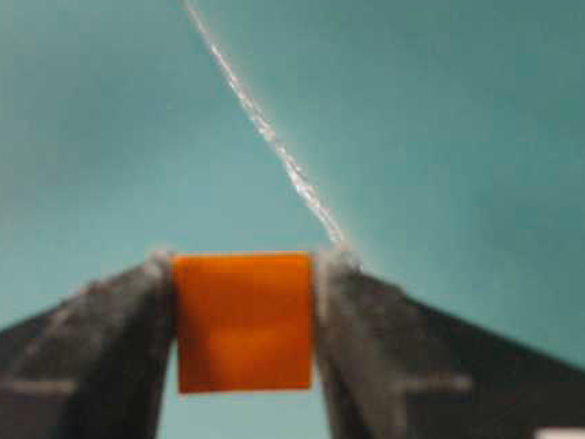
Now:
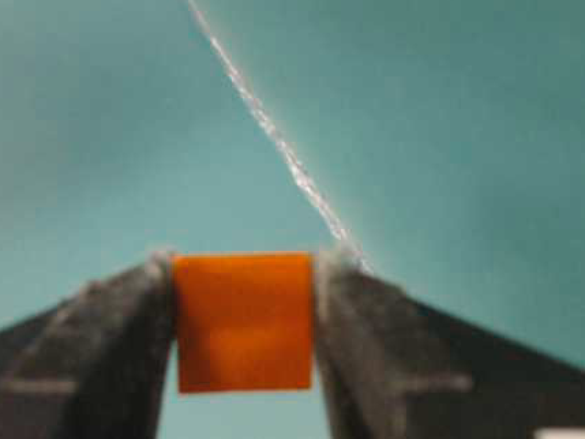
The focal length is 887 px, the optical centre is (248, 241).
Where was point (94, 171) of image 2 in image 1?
[95, 175]
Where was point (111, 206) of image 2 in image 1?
[111, 210]
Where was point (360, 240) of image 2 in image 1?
[358, 242]
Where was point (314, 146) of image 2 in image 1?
[312, 150]
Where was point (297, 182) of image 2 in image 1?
[296, 187]
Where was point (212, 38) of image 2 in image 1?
[211, 46]
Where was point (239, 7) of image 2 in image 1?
[237, 13]
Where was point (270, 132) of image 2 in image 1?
[270, 139]
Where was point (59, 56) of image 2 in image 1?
[60, 62]
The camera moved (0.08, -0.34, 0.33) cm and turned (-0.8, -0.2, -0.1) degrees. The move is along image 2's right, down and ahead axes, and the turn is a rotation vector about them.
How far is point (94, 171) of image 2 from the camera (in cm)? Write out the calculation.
Same point in image 1: (95, 175)
Lens distortion: small
With the camera's turn undone = (95, 175) rotated by (0.8, 0.2, 0.1) degrees = (98, 162)
Shift in y = 162 - 171 = -9 px, too small to triangulate
Depth ≈ 32.4 cm
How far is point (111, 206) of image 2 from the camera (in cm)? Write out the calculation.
Same point in image 1: (111, 210)
Lens distortion: small
With the camera's turn undone = (111, 210) rotated by (0.8, 0.2, 0.1) degrees = (114, 197)
Shift in y = 197 - 206 = -9 px, too small to triangulate
Depth ≈ 32.2 cm
